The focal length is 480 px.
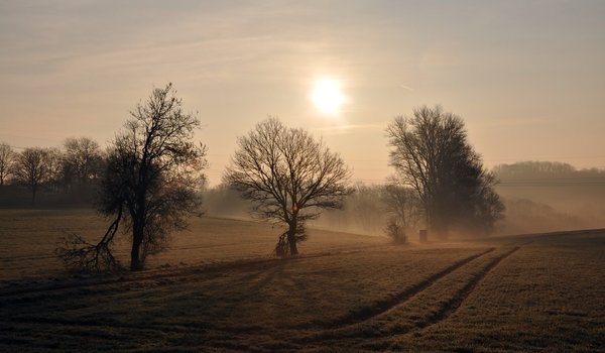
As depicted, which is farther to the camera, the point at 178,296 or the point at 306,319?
the point at 178,296

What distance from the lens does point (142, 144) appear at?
3381cm

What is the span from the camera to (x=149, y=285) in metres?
24.4

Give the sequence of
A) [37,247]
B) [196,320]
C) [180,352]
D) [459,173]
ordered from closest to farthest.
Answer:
[180,352] → [196,320] → [37,247] → [459,173]

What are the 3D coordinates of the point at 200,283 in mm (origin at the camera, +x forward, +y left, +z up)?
(25312, 5349, -5613)

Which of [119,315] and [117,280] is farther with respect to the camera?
[117,280]

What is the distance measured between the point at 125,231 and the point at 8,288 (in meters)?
12.0

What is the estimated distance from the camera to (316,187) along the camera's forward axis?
4262 centimetres

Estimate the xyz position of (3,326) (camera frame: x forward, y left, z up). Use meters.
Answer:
(16.64, 10.27, -5.15)

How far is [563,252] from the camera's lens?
121ft

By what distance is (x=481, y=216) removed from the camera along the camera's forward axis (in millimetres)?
72062

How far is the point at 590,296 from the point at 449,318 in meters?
7.59

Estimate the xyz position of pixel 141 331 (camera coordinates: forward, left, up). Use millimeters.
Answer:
(16125, 5355, -5154)

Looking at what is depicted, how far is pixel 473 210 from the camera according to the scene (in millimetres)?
69000

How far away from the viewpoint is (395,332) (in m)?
16.3

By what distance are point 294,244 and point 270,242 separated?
2244 cm

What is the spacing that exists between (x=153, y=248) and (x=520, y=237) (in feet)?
143

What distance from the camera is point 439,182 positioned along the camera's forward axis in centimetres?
6406

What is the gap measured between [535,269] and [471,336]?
15719 millimetres

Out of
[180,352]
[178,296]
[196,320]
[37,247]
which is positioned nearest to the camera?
[180,352]

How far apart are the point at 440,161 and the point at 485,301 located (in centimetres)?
4494

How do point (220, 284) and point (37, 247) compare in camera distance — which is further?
point (37, 247)

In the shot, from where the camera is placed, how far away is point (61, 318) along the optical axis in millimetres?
17719
